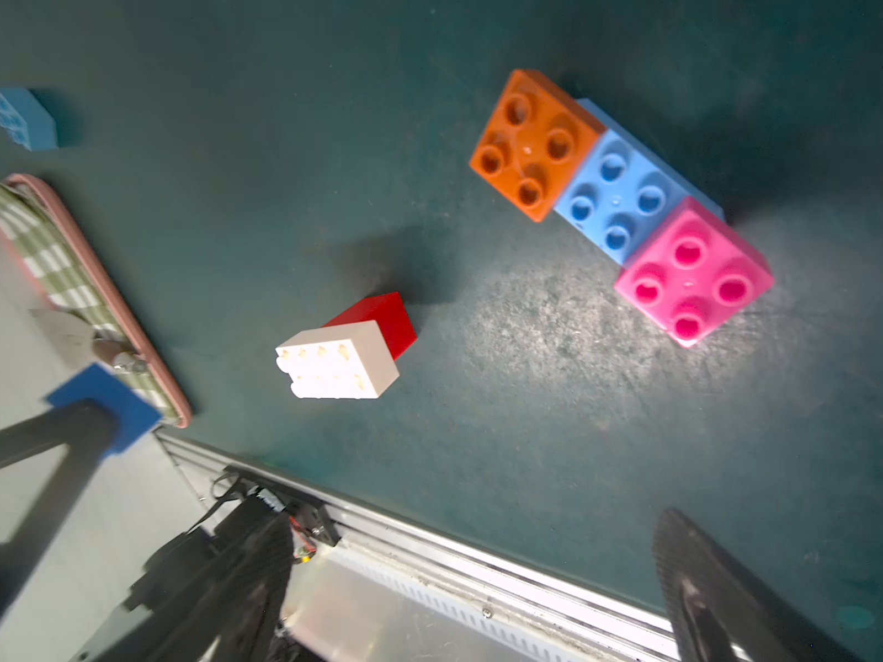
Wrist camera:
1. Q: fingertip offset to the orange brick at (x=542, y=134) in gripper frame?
Right: 2.5 centimetres, then up: 8.6 centimetres, then forward: 6.7 centimetres.
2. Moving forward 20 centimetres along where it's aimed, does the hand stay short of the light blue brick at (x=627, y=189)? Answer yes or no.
No.
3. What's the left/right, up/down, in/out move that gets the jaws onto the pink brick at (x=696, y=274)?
Right: 7.2 centimetres, then up: 5.0 centimetres, then forward: 4.7 centimetres.
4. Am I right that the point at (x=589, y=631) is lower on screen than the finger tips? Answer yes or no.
Yes.
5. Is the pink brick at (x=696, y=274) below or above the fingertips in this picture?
Above.
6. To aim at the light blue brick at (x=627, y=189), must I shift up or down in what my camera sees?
Up.
